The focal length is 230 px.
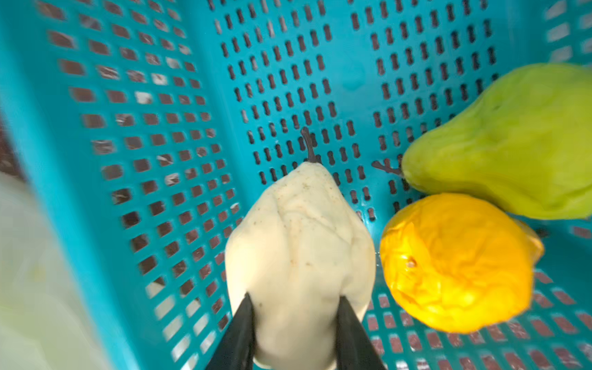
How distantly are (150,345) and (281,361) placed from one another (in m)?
0.06

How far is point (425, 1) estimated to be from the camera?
0.14m

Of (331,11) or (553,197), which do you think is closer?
(553,197)

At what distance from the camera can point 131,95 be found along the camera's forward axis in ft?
0.37

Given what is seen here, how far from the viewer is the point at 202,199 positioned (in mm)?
145

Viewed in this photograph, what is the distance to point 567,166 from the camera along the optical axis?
0.09 metres

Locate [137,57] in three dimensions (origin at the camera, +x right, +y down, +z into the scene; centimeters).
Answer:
(-8.4, -6.3, 12.0)

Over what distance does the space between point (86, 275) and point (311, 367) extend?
3.61 inches

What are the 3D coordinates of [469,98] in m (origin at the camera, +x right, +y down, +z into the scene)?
(0.111, -0.052, 0.148)

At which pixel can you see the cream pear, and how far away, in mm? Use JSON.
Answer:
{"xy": [299, 245], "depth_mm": 87}

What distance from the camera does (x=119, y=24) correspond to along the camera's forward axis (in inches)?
4.41

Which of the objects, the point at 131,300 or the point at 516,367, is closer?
the point at 131,300

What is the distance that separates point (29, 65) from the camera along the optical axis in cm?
8.1

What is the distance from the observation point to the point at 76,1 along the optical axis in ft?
0.32

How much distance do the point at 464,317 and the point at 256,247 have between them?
102 mm

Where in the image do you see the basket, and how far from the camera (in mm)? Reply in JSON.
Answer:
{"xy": [75, 135], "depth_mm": 90}

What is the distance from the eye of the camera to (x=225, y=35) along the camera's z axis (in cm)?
16.3

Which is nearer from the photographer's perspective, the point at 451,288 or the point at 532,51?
the point at 451,288

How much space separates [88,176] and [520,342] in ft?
0.76
